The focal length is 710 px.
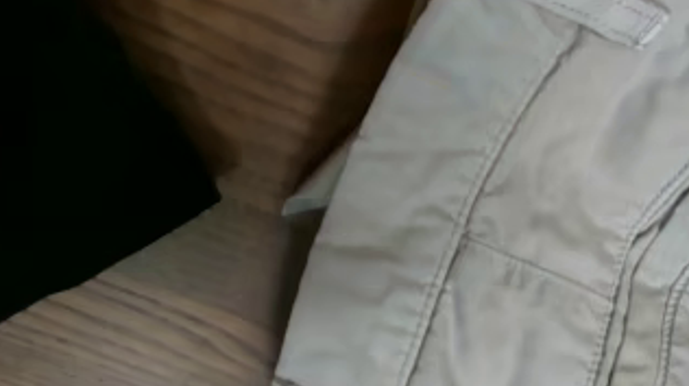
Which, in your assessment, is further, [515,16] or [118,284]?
[118,284]

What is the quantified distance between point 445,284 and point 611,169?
5.8 centimetres

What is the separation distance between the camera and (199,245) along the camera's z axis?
239 mm

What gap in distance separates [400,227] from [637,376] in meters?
0.085

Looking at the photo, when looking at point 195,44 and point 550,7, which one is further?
point 195,44

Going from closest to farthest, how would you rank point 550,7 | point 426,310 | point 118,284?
1. point 550,7
2. point 426,310
3. point 118,284

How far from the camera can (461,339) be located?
0.201 m

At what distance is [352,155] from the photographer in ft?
0.632

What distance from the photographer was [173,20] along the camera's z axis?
218mm

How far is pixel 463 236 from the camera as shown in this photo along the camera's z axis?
0.198 metres

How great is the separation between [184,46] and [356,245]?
3.19 inches

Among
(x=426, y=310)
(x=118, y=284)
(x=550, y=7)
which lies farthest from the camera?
(x=118, y=284)

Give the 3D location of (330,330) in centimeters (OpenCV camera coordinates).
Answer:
(-0.4, 4.0, 20.4)

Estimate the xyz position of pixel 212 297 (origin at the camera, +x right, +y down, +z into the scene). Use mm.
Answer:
(-45, 36, 245)

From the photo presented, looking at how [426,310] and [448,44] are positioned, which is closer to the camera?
[448,44]

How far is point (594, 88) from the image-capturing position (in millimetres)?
189

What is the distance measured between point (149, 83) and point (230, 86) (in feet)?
0.081

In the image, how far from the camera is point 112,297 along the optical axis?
245 millimetres

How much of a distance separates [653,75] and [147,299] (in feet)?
0.575

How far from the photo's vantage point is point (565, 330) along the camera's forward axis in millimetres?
202

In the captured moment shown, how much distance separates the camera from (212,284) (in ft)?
0.798

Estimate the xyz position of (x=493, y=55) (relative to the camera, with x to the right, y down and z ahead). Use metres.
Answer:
(0.039, -0.035, 0.183)

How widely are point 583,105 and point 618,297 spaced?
2.31 inches
